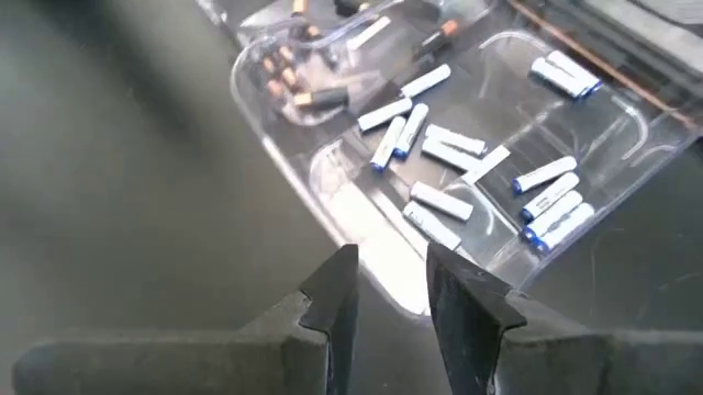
> Check the photo: how much farther is point <669, 29> than point <167, 339>?
[A] 1.023 m
[B] 0.250 m
[C] 0.505 m
[D] 2.069 m
B
> Is point <269, 232> farther from the camera than point <8, 65>, or is it the other way around?
[A] point <8, 65>
[B] point <269, 232>
A
> Check which of point <405, 308> and point <627, 124> is farther from the camera.
[A] point <405, 308>
[B] point <627, 124>
B
> What's the 3D distance point <158, 268> to point <269, 232>?
[A] 0.201 m
[B] 0.129 m
[C] 0.314 m
[D] 0.083 m
D
> Please tell me the depth of point <158, 268> as seen from the camera.
[A] 0.678 m
[B] 0.414 m
[C] 0.252 m
[D] 0.154 m
C
